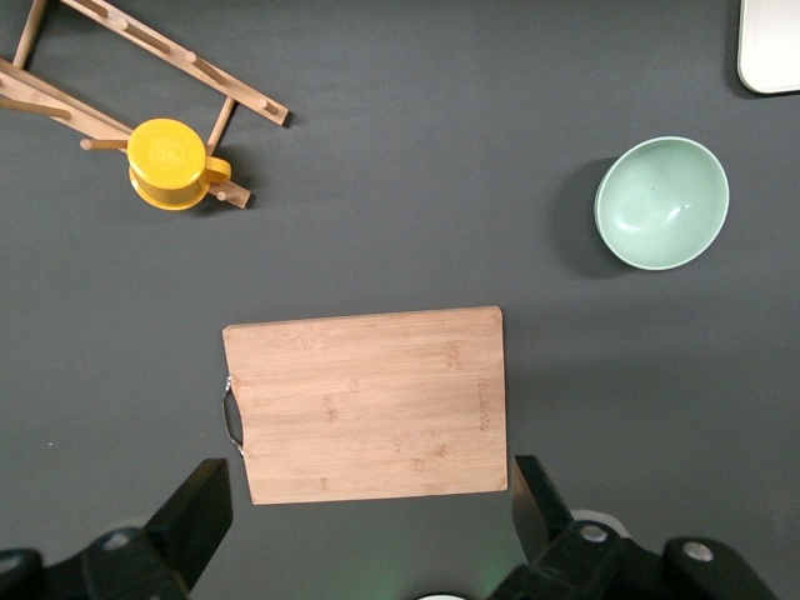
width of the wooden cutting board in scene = 12.8 inches
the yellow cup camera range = 17.6 inches
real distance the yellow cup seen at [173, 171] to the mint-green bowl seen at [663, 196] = 20.1 inches
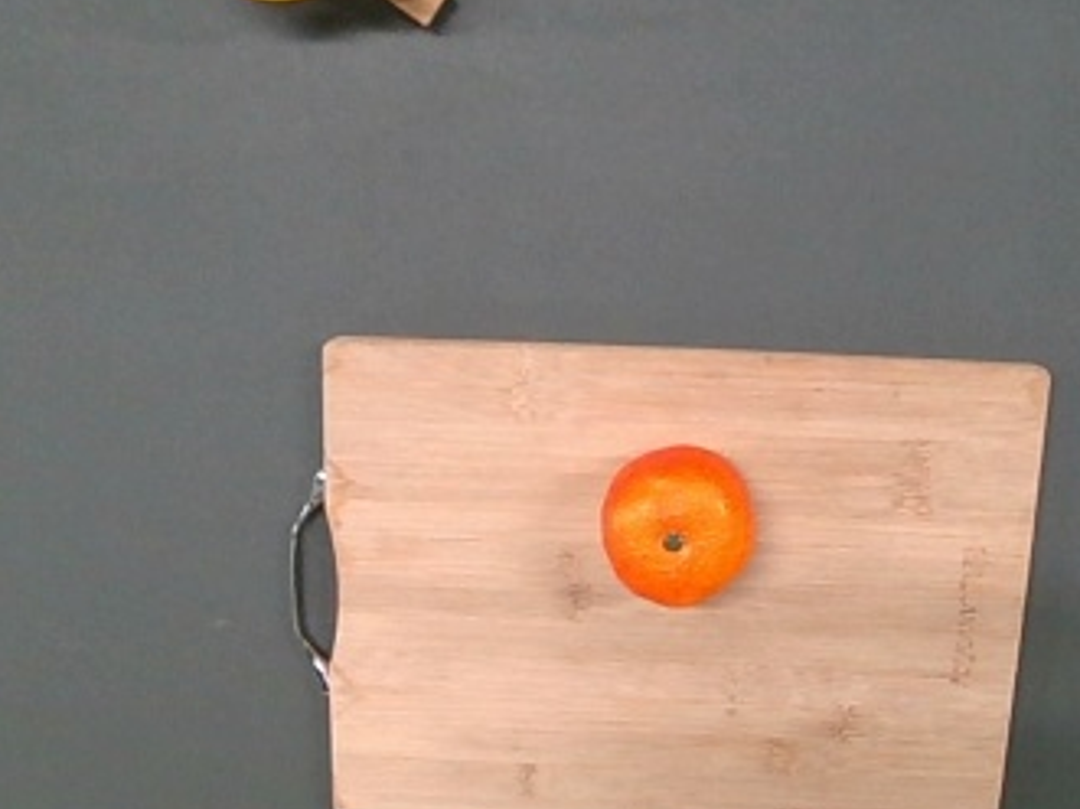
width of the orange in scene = 2.5 inches
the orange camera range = 20.9 inches
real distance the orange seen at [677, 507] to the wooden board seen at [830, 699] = 5.7 inches
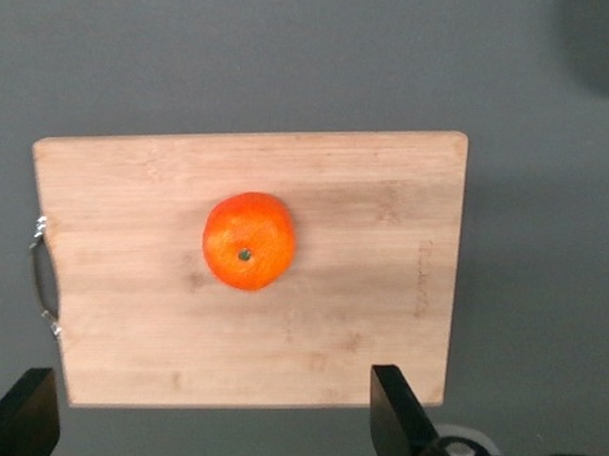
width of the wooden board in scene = 12.8 inches
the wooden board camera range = 18.0 inches
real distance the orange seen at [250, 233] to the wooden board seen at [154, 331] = 5.9 inches
